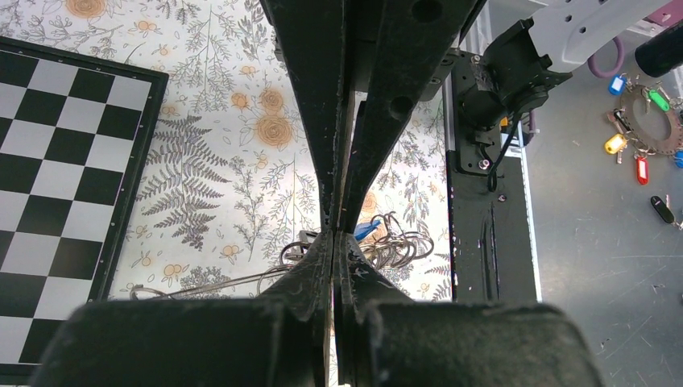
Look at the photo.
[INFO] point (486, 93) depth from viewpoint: 17.8 inches
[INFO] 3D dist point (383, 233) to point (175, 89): 11.9 inches
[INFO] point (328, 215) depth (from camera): 5.7 inches
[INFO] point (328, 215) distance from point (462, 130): 15.7 inches
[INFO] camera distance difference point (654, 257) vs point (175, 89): 4.8 inches
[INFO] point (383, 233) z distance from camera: 16.8 inches
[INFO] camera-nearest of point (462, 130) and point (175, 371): Point (175, 371)
